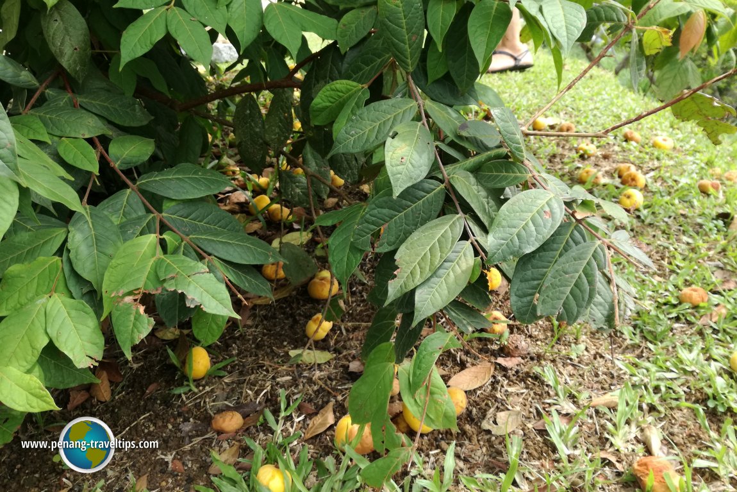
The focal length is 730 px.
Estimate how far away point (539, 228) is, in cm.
90.5
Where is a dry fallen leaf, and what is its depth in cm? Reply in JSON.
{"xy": [472, 377], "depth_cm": 141.6}
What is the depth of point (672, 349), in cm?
154.6
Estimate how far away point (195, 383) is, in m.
1.445
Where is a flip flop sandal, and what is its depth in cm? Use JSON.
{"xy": [515, 58], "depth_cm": 305.0}
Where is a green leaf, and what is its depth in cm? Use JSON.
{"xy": [184, 182], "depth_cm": 111.3}
